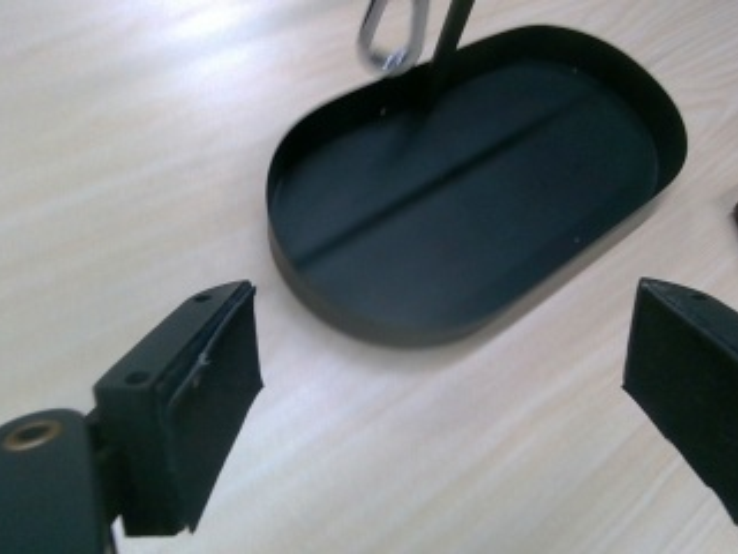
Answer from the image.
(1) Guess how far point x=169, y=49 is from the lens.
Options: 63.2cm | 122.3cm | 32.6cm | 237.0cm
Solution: 32.6cm
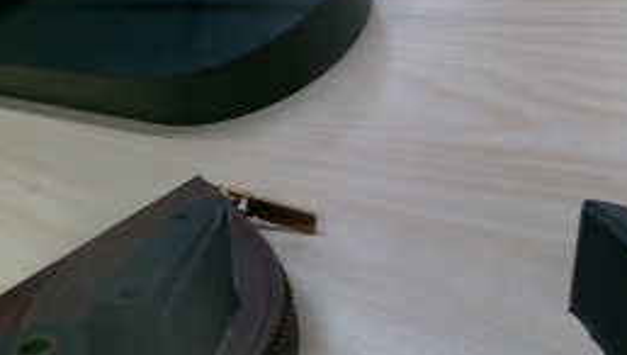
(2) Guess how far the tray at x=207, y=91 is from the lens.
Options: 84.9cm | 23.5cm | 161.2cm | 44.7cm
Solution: 23.5cm
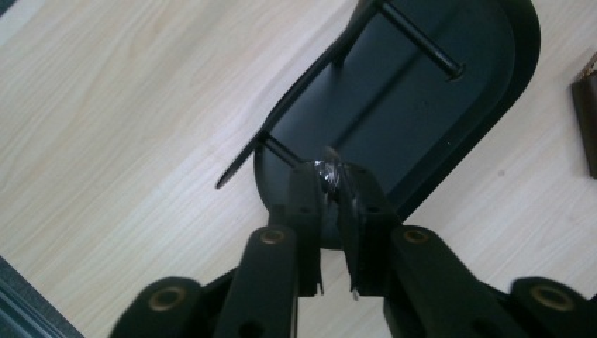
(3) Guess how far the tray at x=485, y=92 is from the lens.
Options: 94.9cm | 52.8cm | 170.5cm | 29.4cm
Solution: 29.4cm
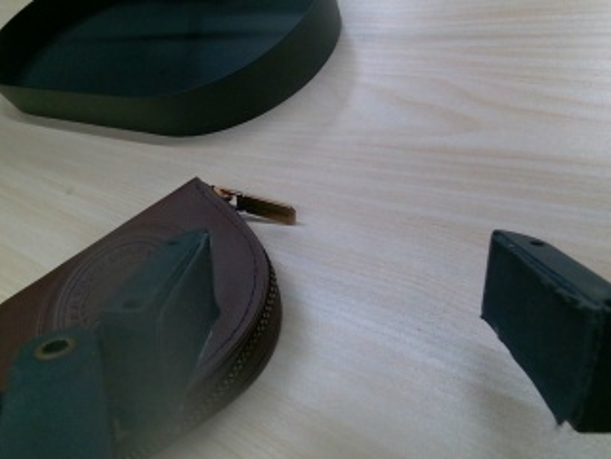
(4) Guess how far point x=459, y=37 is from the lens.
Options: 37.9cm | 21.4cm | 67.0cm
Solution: 21.4cm
